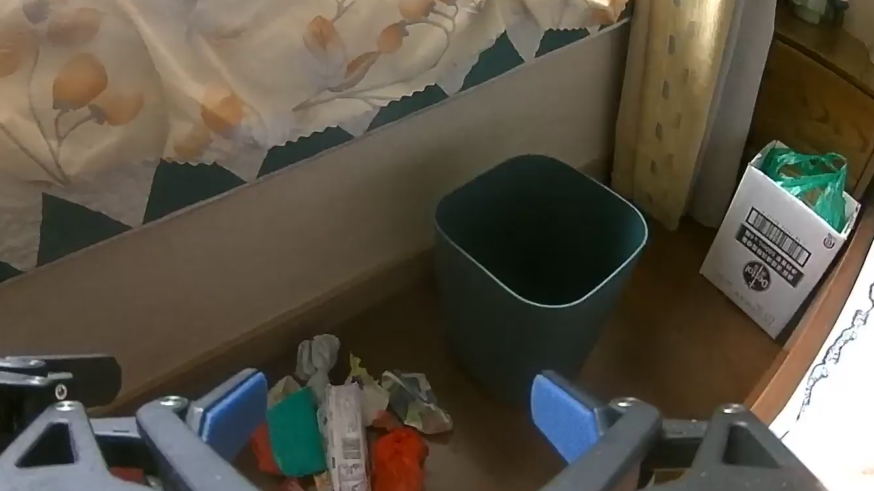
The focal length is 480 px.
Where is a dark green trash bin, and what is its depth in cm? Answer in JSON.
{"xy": [536, 250], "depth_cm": 74.2}
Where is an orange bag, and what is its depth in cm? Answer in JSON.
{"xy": [399, 452], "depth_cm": 63.5}
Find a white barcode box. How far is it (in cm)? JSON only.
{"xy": [771, 250], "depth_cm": 61.6}
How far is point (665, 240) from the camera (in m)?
0.826
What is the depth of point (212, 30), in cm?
46.4
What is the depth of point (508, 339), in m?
0.551
